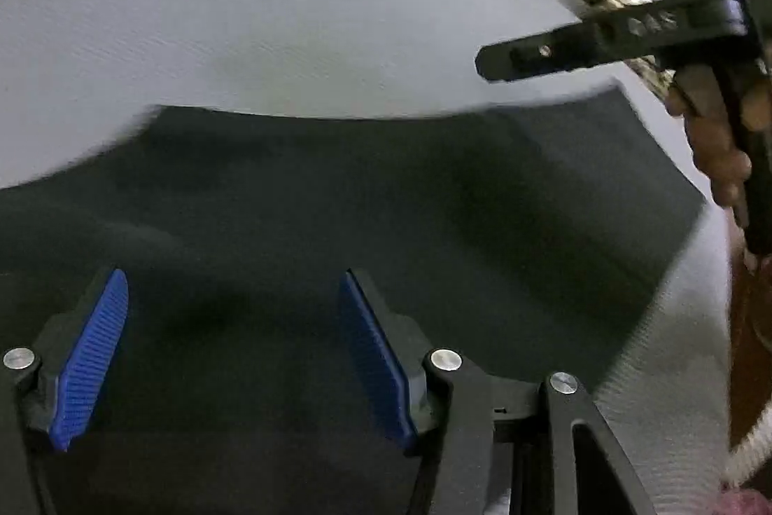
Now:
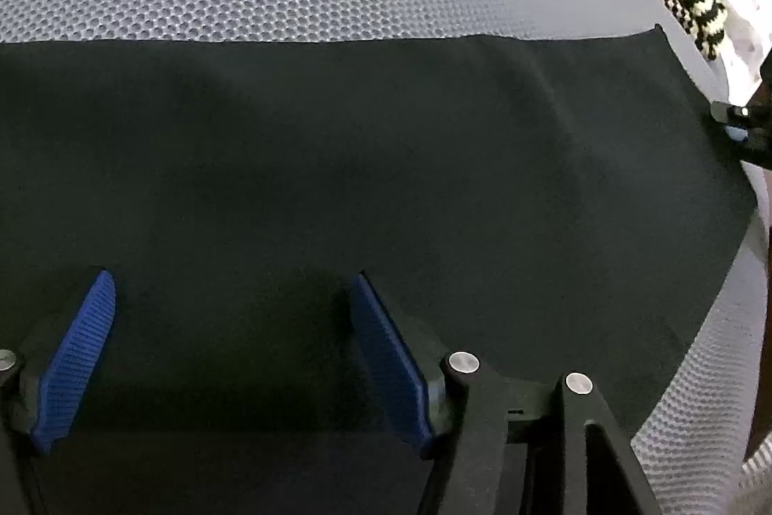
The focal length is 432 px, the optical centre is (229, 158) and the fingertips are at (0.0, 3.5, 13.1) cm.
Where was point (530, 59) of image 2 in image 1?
[518, 120]
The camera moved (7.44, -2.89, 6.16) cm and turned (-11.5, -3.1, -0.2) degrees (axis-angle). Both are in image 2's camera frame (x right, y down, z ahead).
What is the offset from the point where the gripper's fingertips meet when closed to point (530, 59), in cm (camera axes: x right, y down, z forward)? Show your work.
Match in image 1: (518, 120)
Lens distortion: too large to triangulate
Estimated depth: about 18.8 cm
Right of the camera: about 16.3 cm
Down from the camera: about -5.4 cm
From the fingertips = (right, down, depth) - fingertips = (16.3, -5.4, 18.8) - (0.0, 3.5, 13.1) = (16.3, -8.9, 5.7) cm
Between the fingers? no
